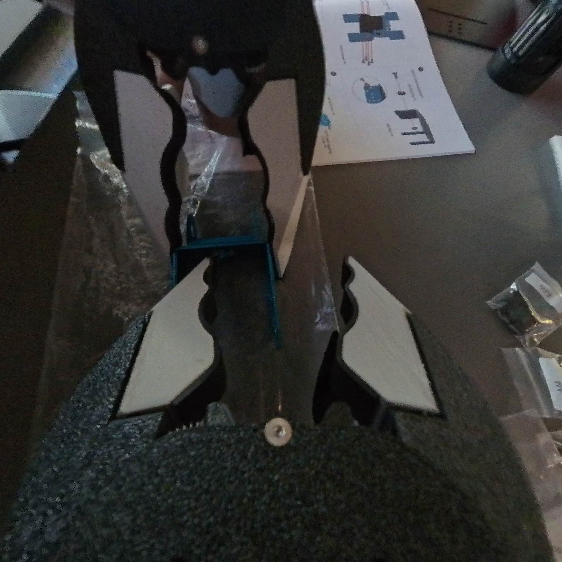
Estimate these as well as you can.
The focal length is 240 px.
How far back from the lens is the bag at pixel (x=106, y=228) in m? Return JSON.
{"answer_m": 0.165}

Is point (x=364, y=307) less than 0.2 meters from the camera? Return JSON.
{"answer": true}

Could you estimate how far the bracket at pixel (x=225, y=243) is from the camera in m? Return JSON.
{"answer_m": 0.142}

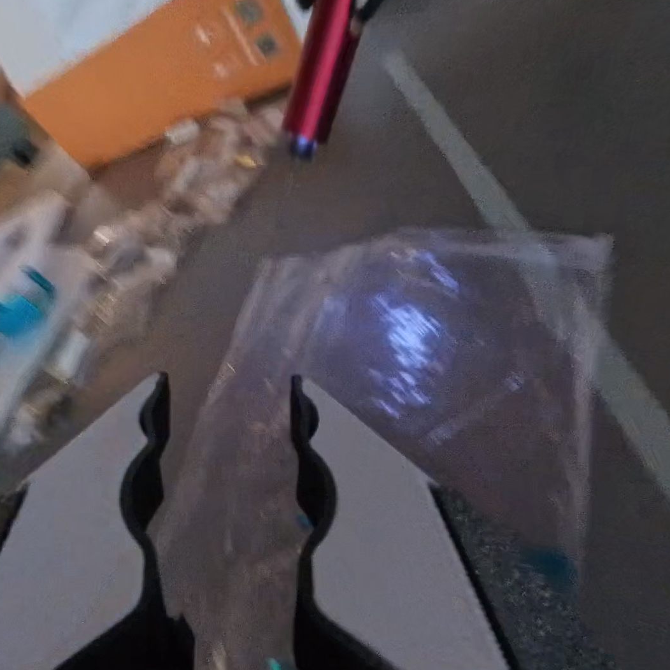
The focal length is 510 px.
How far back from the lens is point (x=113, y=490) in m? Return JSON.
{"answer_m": 0.083}

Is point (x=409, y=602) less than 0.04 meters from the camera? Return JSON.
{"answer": false}

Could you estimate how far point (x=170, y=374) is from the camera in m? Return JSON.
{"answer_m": 0.299}

